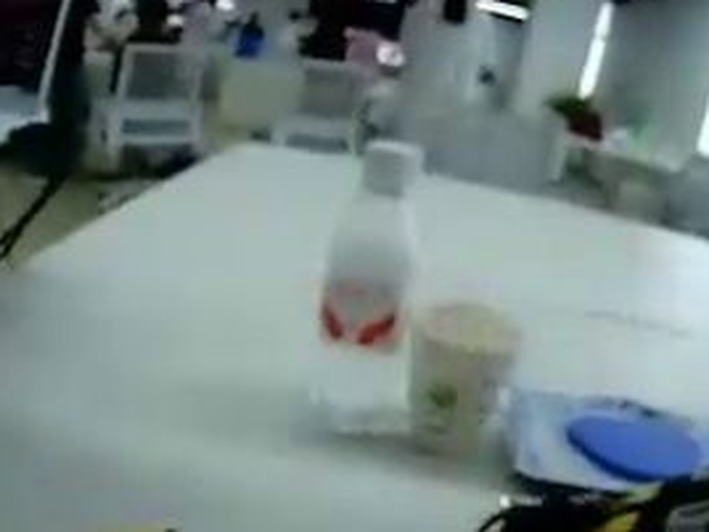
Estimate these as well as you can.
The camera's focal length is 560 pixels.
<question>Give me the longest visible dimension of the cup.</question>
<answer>about 9.8 cm</answer>
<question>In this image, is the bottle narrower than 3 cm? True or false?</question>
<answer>false</answer>
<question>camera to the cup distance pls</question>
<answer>about 34.0 cm</answer>
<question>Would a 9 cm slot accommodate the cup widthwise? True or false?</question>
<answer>true</answer>
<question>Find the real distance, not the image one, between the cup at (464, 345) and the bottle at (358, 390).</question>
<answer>about 7.0 cm</answer>
